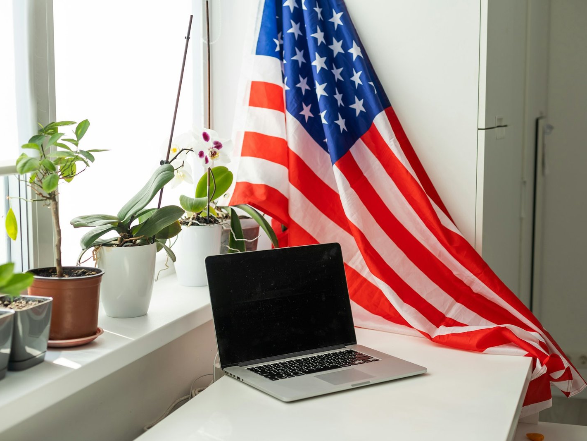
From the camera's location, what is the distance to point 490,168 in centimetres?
148

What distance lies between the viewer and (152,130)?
4.90ft

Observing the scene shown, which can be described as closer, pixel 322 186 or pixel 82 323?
pixel 82 323

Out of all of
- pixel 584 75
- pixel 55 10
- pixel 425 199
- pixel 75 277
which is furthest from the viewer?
pixel 584 75

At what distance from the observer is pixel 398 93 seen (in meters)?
1.48

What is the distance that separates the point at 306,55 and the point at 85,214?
679mm

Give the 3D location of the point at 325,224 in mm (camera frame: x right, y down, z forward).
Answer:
(82, 10, 1494)

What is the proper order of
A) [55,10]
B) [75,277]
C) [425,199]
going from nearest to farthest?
[75,277] → [55,10] → [425,199]

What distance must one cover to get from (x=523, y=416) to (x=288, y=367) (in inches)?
23.6

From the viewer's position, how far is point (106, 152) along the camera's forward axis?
134 centimetres

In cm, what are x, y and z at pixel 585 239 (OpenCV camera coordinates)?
(129, 8, 260)

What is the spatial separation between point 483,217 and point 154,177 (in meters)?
0.79

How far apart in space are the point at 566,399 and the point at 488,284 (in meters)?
1.69

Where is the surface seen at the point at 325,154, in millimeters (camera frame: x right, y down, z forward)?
(81, -166, 1501)

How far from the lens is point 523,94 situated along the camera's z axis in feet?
6.61

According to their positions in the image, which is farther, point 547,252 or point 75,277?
point 547,252

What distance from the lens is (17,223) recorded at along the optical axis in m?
1.02

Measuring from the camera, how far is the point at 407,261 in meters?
1.42

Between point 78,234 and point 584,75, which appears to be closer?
point 78,234

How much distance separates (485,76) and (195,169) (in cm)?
79

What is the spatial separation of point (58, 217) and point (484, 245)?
38.7 inches

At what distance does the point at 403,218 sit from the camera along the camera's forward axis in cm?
143

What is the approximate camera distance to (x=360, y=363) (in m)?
1.14
